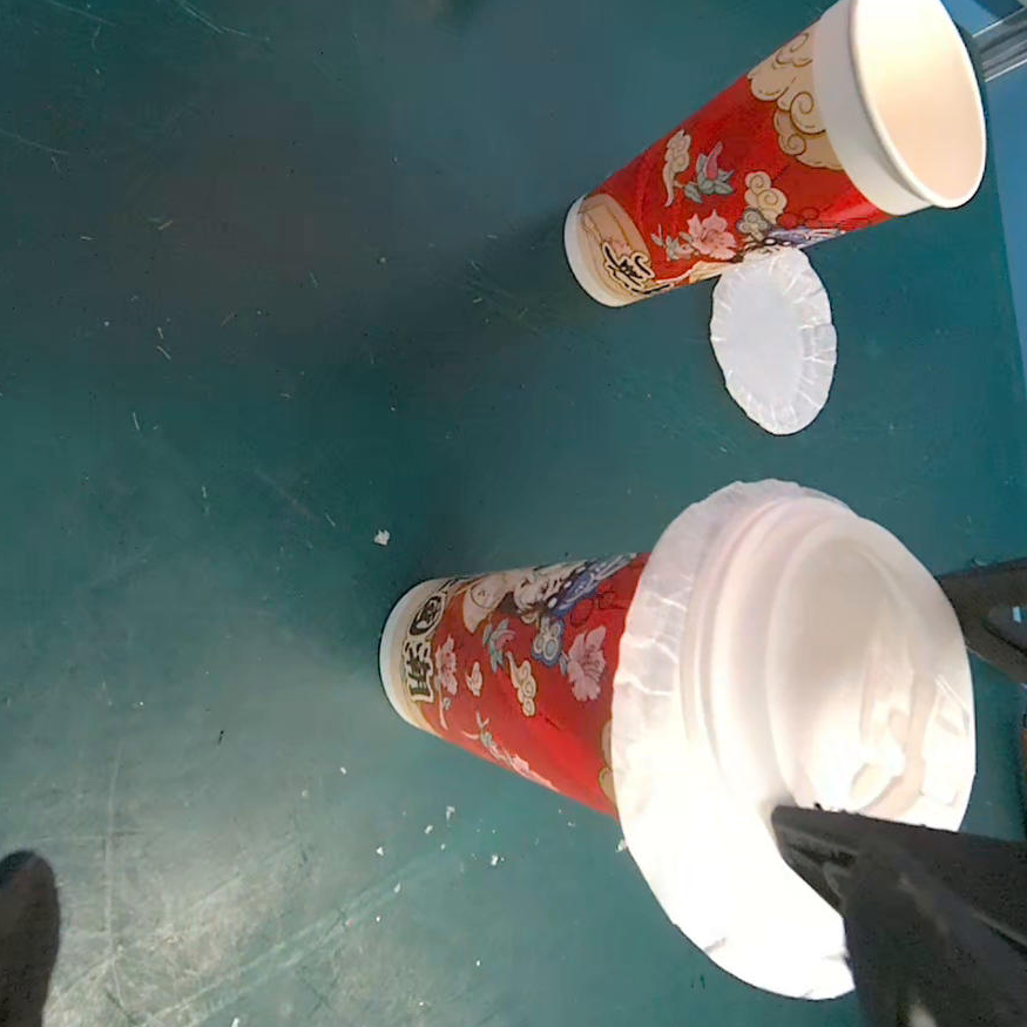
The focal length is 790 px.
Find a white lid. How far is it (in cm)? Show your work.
Position in the image: (796, 674)
Edges: (663, 909), (897, 542)
Span in pixels = sqrt((897 - 663)**2 + (909 - 542)**2) = 435 px
Real span ~ 9.8 cm
Distance from the camera = focal length * real span / span in pixels = 790 * 9.8 / 435 = 17.8 cm
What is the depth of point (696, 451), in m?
0.446
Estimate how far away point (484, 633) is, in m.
0.263
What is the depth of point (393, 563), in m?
0.337
